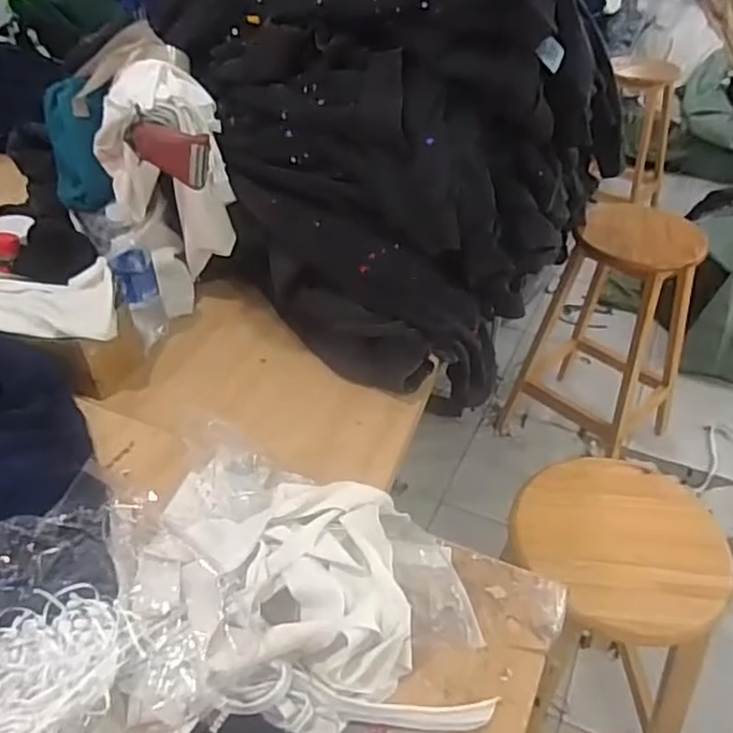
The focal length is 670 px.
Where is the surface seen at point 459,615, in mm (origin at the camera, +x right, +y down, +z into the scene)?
(84, 224, 600)

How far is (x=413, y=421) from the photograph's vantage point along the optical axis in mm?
872

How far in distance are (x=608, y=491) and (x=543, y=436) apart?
0.90 m

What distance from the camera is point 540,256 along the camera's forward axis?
3.422ft

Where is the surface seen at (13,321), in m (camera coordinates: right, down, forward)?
(-0.448, -0.057, 0.845)

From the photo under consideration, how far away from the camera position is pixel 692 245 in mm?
1420

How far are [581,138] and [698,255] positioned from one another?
54.0cm

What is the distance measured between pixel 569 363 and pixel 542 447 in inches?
13.91

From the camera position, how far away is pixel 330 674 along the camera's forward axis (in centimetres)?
54.0

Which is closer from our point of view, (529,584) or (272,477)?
(529,584)

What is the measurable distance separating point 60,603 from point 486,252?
66.0cm

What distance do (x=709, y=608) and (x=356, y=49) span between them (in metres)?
0.87

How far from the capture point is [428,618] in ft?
1.96

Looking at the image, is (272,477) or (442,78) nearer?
(272,477)

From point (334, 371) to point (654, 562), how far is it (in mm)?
494

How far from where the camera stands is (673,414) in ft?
6.09

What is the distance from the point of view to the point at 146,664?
547 mm

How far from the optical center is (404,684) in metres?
0.56

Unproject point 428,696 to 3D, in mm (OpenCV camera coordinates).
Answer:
(52, 276, 556)

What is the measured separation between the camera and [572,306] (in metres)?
2.14

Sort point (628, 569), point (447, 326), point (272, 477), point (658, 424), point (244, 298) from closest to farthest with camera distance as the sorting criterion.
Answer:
point (272, 477), point (628, 569), point (447, 326), point (244, 298), point (658, 424)

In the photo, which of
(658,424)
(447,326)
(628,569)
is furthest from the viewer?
(658,424)

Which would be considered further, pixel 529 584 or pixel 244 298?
pixel 244 298
